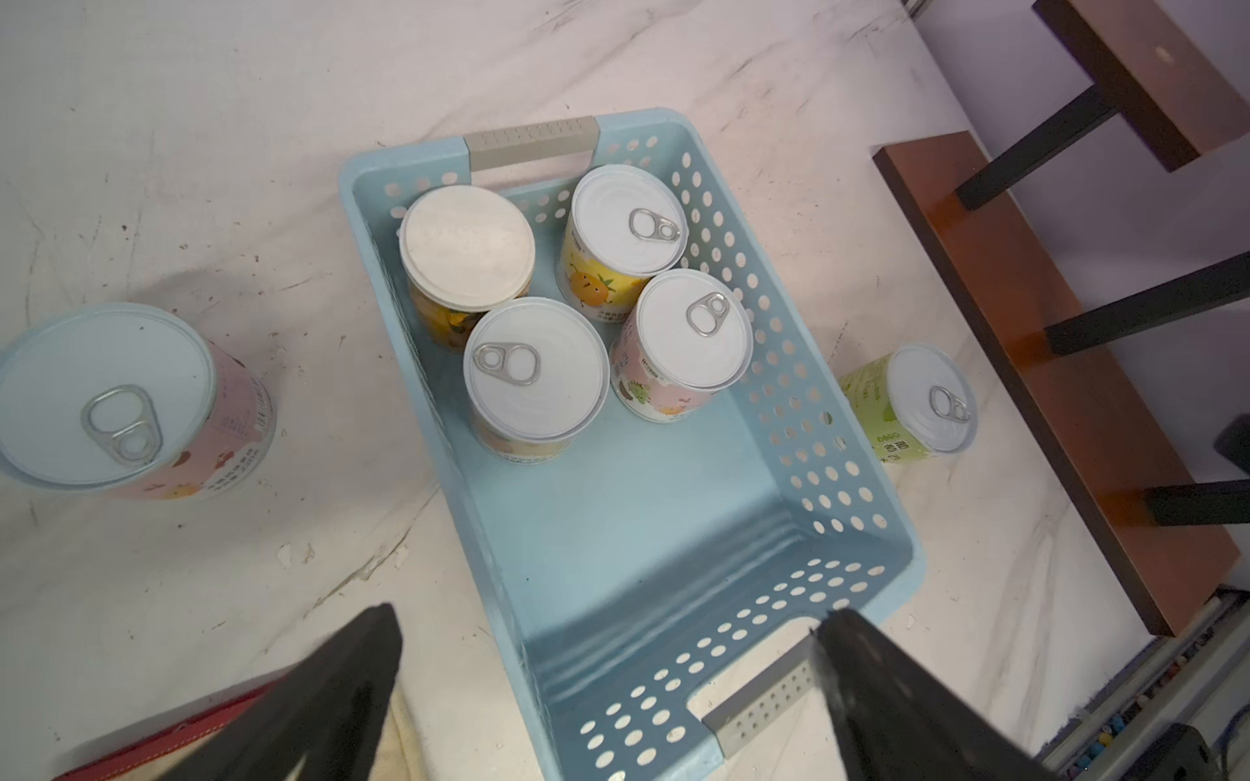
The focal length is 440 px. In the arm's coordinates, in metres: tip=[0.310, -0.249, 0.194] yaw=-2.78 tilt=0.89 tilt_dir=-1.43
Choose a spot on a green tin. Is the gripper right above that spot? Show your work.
Green tin: at (913, 398)
Going straight down, the gripper lands at: (533, 600)
Offset right in the picture ≈ 0.240 m
Offset up in the picture ≈ 0.115 m
Picture right, in the arm's axes = (cos(yaw), sin(yaw)) = (cos(-2.78), sin(-2.78)) = (-0.935, -0.354)
Picture up, in the arm's axes = (-sin(yaw), cos(yaw)) = (0.354, -0.935)
Move = offset right * picture right + offset up * picture up = 0.240 * (-0.935, -0.354) + 0.115 * (0.354, -0.935) = (-0.184, -0.192) m
New position = tip + move = (0.310, -0.249) + (-0.184, -0.192) = (0.126, -0.441) m
Length of the move = sqrt((-0.184)^2 + (-0.192)^2) = 0.266 m
Lined up (within 0.02 m)? 0.266 >= 0.02, so no
